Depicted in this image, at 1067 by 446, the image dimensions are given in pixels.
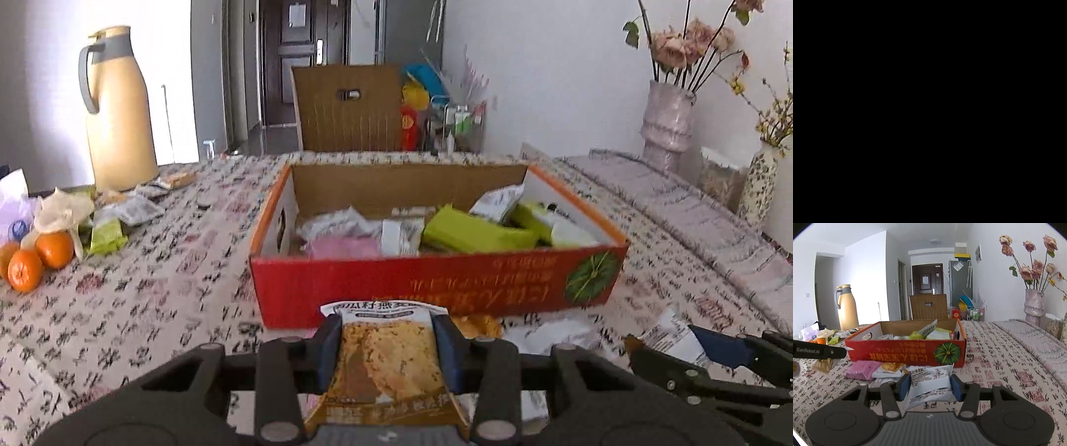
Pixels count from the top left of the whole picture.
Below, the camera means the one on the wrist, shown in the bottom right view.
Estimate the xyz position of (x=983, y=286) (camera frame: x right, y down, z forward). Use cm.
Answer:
(90.5, -103.2, 188.3)

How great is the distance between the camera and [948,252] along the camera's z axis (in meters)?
3.643

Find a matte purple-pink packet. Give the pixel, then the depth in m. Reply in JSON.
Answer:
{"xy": [863, 370], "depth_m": 0.248}

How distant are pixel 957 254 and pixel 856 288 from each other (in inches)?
107.30

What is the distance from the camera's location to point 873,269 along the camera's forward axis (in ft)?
7.817

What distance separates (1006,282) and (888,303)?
250.6 centimetres

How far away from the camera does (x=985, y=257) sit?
1.476 meters

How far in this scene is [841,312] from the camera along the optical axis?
0.651 meters

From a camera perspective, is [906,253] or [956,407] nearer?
[956,407]

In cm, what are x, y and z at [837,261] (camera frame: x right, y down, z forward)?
(-263.7, -245.3, 227.2)

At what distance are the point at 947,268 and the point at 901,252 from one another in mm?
1782

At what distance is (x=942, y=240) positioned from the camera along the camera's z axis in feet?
9.394

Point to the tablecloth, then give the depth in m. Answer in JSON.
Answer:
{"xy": [998, 368], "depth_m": 0.271}

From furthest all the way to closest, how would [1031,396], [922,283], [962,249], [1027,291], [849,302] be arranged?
[922,283]
[962,249]
[849,302]
[1027,291]
[1031,396]

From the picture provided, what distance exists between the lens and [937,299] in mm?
1286

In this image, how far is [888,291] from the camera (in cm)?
267.0

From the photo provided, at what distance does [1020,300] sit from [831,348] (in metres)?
1.198

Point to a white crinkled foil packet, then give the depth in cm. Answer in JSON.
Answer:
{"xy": [930, 381], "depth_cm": 12.8}

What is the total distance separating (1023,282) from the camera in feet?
2.394

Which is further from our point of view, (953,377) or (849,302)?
(849,302)
